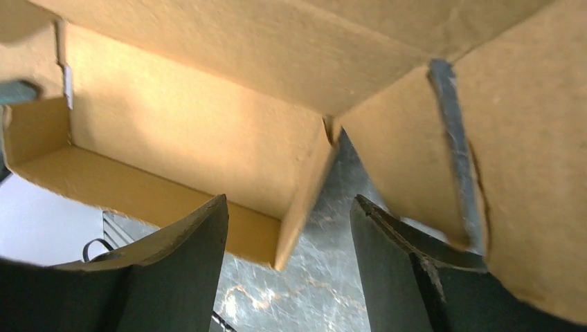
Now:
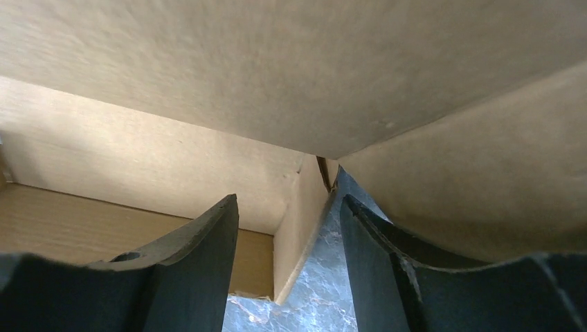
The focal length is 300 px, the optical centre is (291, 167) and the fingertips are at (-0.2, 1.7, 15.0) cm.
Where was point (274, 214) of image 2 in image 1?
[284, 195]
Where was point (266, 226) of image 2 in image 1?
[276, 208]
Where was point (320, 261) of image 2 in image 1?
[316, 244]
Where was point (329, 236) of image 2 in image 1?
[324, 221]
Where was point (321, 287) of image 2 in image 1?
[316, 269]
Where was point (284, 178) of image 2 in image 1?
[297, 160]
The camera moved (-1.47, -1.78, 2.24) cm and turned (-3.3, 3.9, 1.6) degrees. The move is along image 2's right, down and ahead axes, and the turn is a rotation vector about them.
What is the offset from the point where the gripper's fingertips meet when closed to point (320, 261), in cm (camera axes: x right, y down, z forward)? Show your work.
Match in image 1: (316, 244)
Lens distortion: small
Without the rotation = (316, 244) rotated by (3.3, -3.9, -1.6) degrees = (297, 225)
Parallax in y = 225 − 261 = -36 px
Pixels from centre = 225 − 167 = 58 px
Depth = (focal length × move down − pixels from centre × move ahead) / parallax = (300 × (-1.78) − 58 × 2.24) / (-36) = (-534 − 129.92) / (-36) = -663.92 / (-36) = 18.4 cm
Right of the camera = (x − centre x) × depth / focal length = (320 − 291) × 18.4 / 300 = 1.8 cm
Down from the camera = (y − centre y) × depth / focal length = (261 − 167) × 18.4 / 300 = 5.8 cm
Offset = (right, down, depth) − fingertips = (1.8, 5.8, 18.4) − (-0.2, 1.7, 15.0) = (2.0, 4.1, 3.4) cm
Would the fingertips close on that exact spot? no
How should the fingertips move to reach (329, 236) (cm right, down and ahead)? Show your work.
Match in image 1: (324, 221)
Lens distortion: small
Without the rotation = (324, 221) rotated by (3.3, -3.9, -1.6) degrees = (304, 202)
Parallax in y = 202 − 236 = -34 px
Pixels from centre = 202 − 167 = 35 px
Depth = (focal length × move down − pixels from centre × move ahead) / parallax = (300 × (-1.78) − 35 × 2.24) / (-34) = (-534 − 78.4) / (-34) = -612.4 / (-34) = 18.0 cm
Right of the camera = (x − centre x) × depth / focal length = (329 − 291) × 18.0 / 300 = 2.3 cm
Down from the camera = (y − centre y) × depth / focal length = (236 − 167) × 18.0 / 300 = 4.1 cm
Offset = (right, down, depth) − fingertips = (2.3, 4.1, 18.0) − (-0.2, 1.7, 15.0) = (2.5, 2.4, 3.0) cm
Would the fingertips close on that exact spot? no
